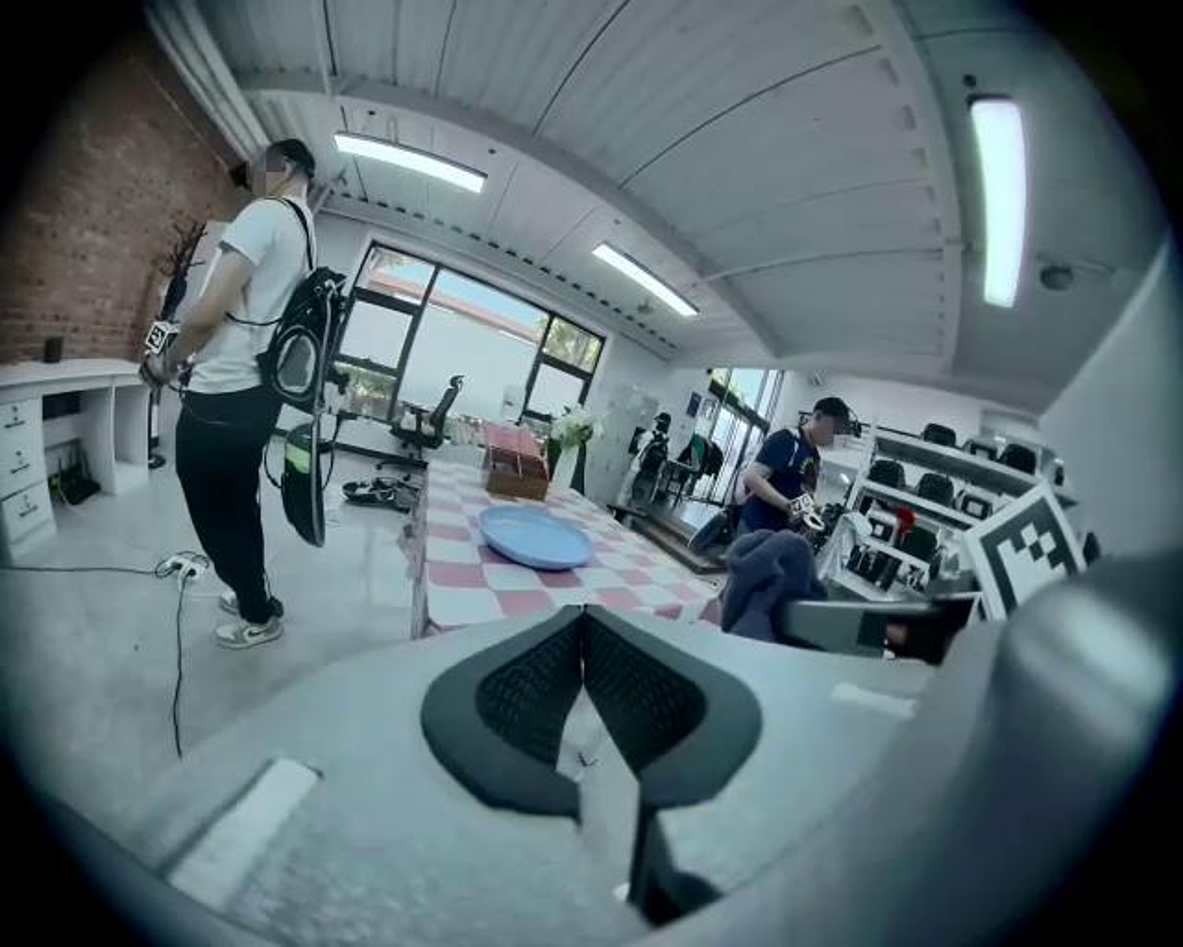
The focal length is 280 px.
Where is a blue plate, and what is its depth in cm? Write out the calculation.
Pixel: (524, 533)
Edges: (478, 519), (589, 556)
Span in pixels = √((589 - 478)² + (556 - 519)²) = 117 px
True span ≈ 24.3 cm
Distance = focal length × true span / span in pixels = 280 × 24.3 / 117 = 58.2 cm
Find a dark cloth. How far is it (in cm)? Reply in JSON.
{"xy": [795, 461], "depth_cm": 123.2}
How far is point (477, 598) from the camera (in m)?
0.352
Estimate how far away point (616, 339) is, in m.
3.995
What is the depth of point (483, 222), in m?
2.339
